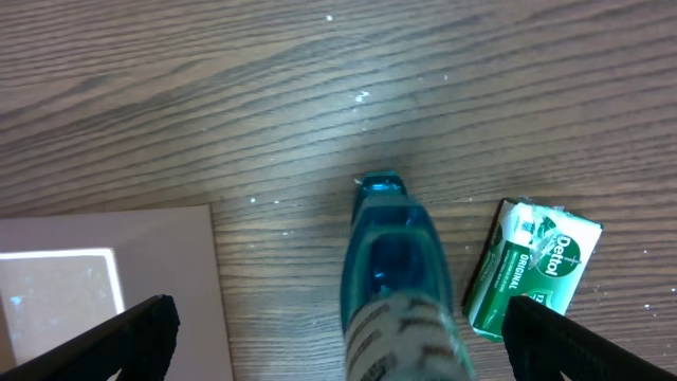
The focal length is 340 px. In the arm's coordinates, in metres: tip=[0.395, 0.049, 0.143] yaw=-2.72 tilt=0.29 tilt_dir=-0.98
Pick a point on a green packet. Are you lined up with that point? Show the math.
Green packet: pixel (544, 238)
Where the gripper would land: (347, 208)
Error right in the picture ≈ 0.121 m
Error up in the picture ≈ -0.011 m
Picture right, in the arm's axes = (cos(yaw), sin(yaw)) = (cos(-2.72), sin(-2.72)) = (-0.912, -0.409)
Picture up, in the arm's axes = (-sin(yaw), cos(yaw)) = (0.409, -0.912)
Move = error right × picture right + error up × picture up = 0.121 × (-0.912, -0.409) + (-0.011) × (0.409, -0.912) = (-0.115, -0.039) m
Goal = tip + move = (0.395, 0.049) + (-0.115, -0.039) = (0.280, 0.010) m
Distance to move = √((-0.115)² + (-0.039)²) = 0.121 m
Lined up (within 0.02 m)? 0.121 ≥ 0.02, so no
